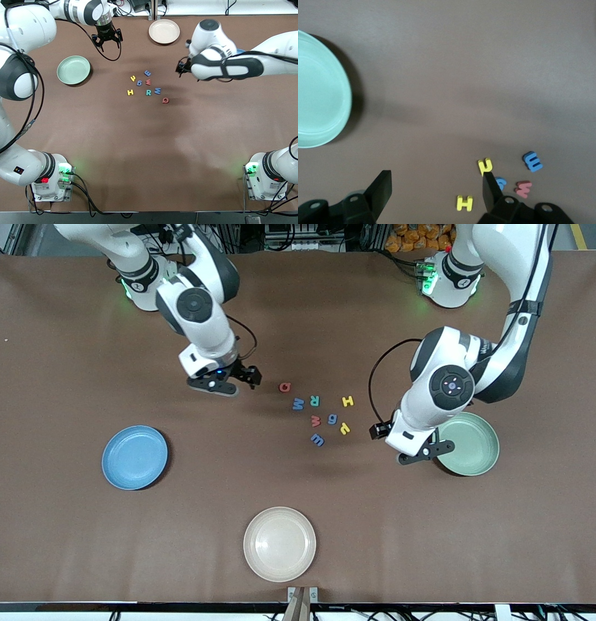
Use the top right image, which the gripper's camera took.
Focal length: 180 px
Distance from the jaw tips to the yellow hooked letter at column 484, row 166 along the approach axis? Give it in cm. Leave out the unit.
Answer:
17.8
Distance from the jaw tips to the green plate at column 321, row 93 along the approach axis? Give it in cm. Leave out the unit.
Answer:
15.5
Figure out whether the green plate at column 321, row 93 lies left or right of the hand.
Answer:
left
Which way should I jog the tool to line it up with the yellow hooked letter at column 484, row 166, left or right?
Answer:
right
How far above or below the gripper's pointing line is the green plate at column 321, row 93 in the wrist camera image? Give it in cm. Leave out the unit. Positive means up.
Answer:
8.5
